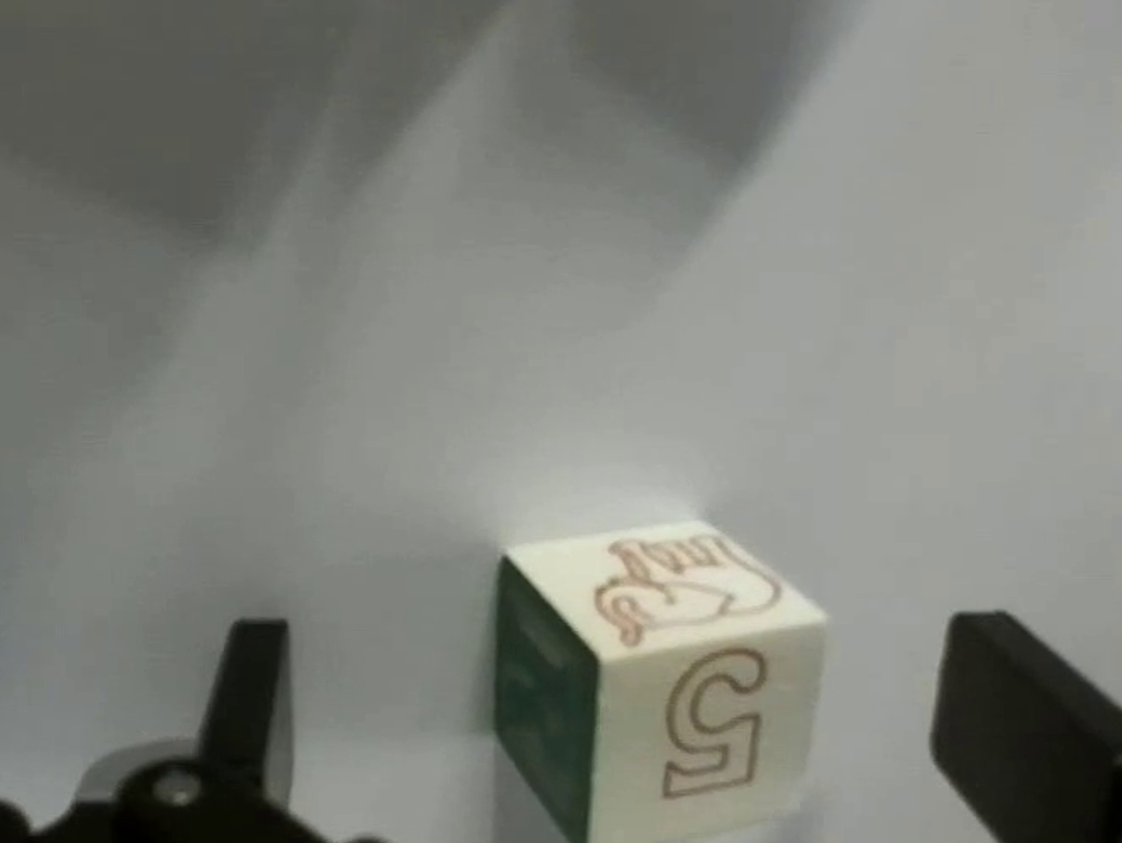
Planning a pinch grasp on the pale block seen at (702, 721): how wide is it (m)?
Around 0.045 metres, I'd say.

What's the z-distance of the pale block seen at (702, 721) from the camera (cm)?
It's about 14.7 centimetres away.

